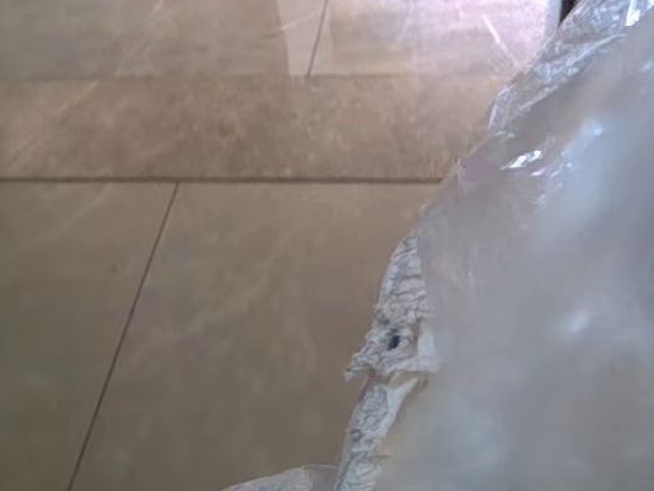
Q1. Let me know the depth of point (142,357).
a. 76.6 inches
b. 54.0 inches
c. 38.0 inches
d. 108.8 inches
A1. c

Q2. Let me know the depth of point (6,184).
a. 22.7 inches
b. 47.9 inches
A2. b

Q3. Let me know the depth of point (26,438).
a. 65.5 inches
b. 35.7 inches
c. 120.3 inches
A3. b

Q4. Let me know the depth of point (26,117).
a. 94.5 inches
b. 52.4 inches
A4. b

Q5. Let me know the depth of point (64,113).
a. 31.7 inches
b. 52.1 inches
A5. b

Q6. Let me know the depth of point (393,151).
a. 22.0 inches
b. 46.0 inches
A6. b

